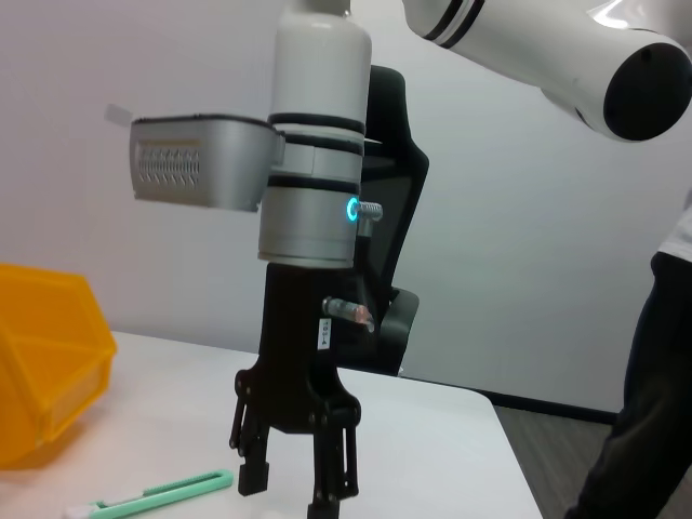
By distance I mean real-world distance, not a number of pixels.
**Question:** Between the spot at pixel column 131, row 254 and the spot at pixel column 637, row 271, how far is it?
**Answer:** 240.9 centimeters.

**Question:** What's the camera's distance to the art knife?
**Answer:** 45.9 centimeters.

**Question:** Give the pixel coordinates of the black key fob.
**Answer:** I don't see the black key fob anywhere in the frame.

